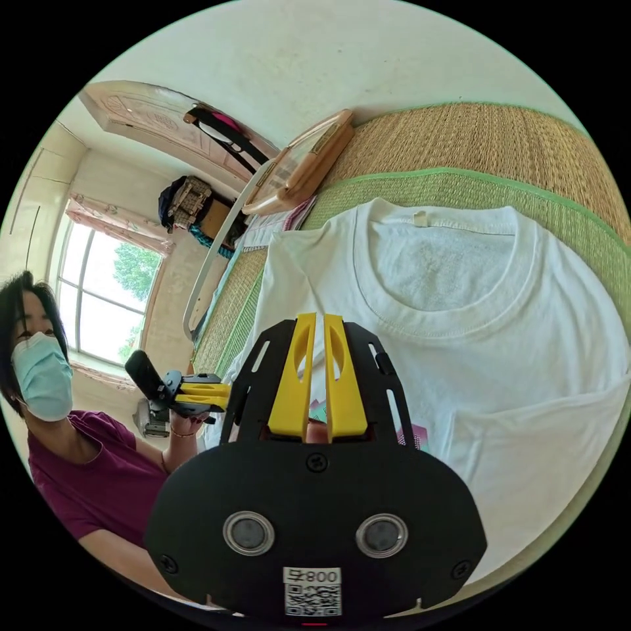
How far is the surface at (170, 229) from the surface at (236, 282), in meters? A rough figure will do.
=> approximately 1.84 metres
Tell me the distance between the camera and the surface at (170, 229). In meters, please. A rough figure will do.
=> approximately 1.46 metres
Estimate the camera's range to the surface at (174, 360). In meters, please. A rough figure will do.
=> approximately 2.61 metres
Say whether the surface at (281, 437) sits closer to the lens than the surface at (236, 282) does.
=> yes
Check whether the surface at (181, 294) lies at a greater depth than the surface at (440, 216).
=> yes
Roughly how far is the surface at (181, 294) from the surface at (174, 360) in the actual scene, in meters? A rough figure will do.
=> approximately 1.22 metres
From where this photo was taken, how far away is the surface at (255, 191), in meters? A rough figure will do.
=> approximately 0.52 metres
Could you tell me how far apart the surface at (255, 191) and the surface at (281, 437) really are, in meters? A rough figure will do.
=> approximately 0.69 metres
